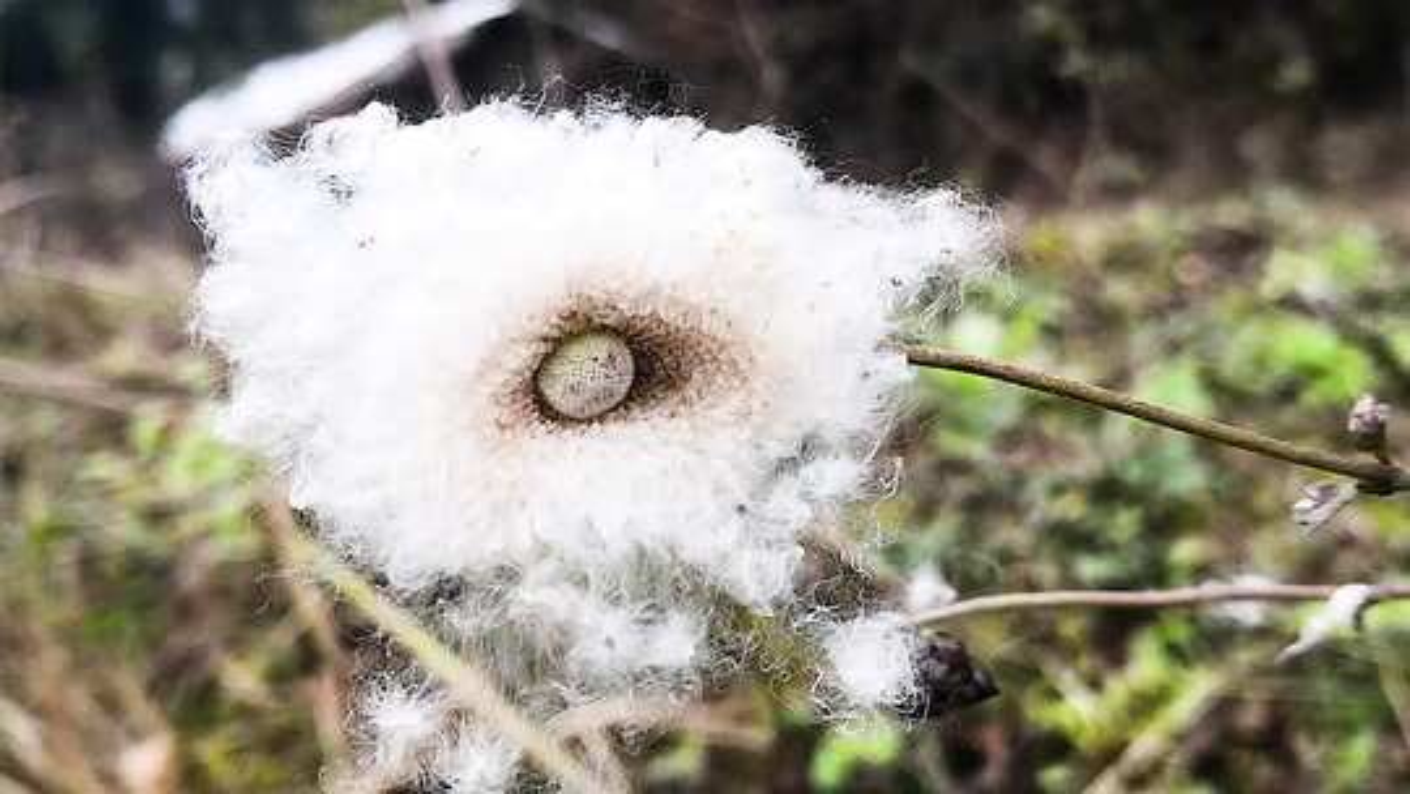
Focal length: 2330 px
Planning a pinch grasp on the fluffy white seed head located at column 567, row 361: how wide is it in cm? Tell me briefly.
About 3.6 cm across.
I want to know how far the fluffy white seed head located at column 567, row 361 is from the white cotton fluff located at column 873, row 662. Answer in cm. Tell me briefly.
Just about 2.2 cm.
